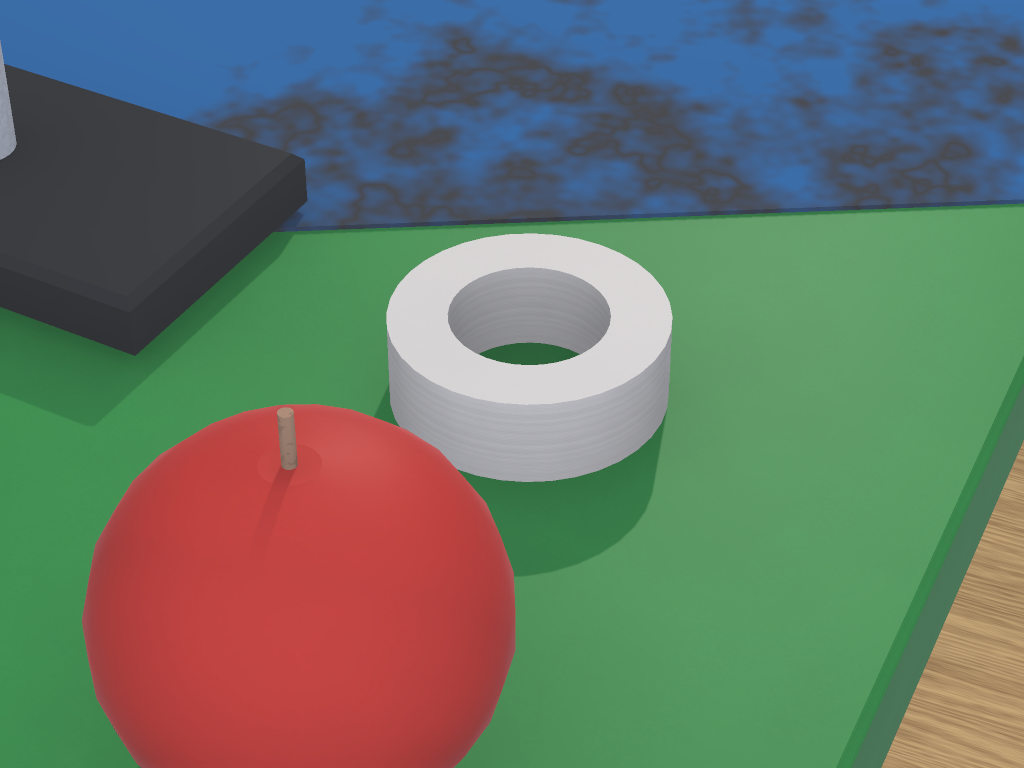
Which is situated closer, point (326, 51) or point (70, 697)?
point (70, 697)

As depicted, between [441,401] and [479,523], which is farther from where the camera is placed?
[441,401]

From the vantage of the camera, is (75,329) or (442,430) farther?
(75,329)

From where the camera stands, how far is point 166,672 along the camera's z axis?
0.345m

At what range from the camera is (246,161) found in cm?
50.7

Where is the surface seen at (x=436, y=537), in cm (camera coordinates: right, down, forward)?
(-1.1, 2.3, 35.3)

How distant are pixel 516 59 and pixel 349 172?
0.206 feet

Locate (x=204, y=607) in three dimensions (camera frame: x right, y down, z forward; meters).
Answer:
(-0.045, 0.033, 0.343)

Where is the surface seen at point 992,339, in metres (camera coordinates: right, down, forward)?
(0.099, -0.009, 0.483)

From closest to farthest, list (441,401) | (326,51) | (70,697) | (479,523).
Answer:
(479,523), (70,697), (441,401), (326,51)

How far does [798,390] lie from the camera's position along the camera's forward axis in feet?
1.542

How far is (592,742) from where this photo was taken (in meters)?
0.395

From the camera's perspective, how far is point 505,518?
0.440m

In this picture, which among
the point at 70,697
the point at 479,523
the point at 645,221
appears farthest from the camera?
the point at 645,221

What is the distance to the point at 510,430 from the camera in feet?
1.446

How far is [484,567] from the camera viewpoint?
1.179 ft

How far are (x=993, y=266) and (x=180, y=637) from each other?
0.230 metres

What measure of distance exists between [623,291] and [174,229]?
3.78 inches

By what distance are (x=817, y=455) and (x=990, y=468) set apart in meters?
0.036

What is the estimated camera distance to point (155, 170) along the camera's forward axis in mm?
504

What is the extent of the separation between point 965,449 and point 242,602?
172mm

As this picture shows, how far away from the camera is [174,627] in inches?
13.54

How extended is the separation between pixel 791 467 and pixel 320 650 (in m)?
0.140
